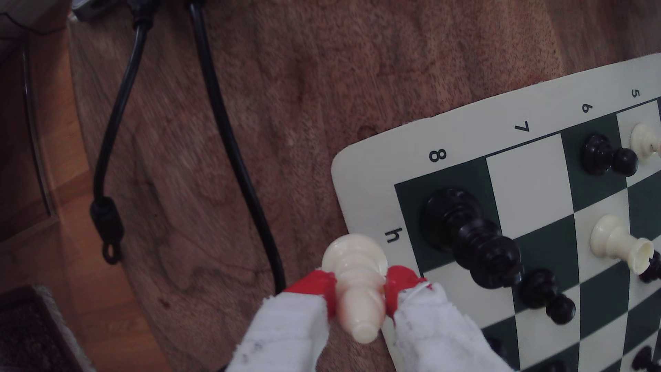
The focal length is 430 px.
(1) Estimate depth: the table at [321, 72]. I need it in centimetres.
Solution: Roughly 14.7 cm.
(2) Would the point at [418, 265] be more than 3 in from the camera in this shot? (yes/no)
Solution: Yes.
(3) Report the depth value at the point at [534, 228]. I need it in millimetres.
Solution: Roughly 161 mm.
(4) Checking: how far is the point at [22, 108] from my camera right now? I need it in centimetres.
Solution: Roughly 78.7 cm.
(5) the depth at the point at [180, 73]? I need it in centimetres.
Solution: Roughly 14.5 cm.
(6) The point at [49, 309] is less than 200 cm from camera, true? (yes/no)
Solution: Yes.
